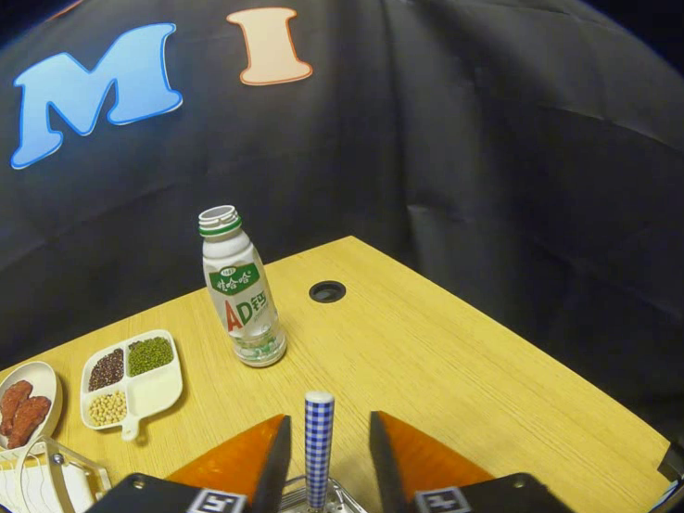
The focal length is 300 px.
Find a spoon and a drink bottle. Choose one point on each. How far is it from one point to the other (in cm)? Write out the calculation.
Spoon: at (317, 455), depth ~ 11.7 cm
Drink bottle: at (242, 292), depth ~ 27.9 cm
Gap across the image ~ 11.7 cm
Depth gap = 27.9 - 11.7 = 16.2 cm
Straight-line distance = sqrt(gap across the image**2 + depth gap**2) = sqrt(11.7**2 + 16.2**2) = 20.0 cm
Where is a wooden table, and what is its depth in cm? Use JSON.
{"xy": [475, 372], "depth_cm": 30.6}
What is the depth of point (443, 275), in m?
0.80
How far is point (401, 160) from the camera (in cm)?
70.3
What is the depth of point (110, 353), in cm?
35.0
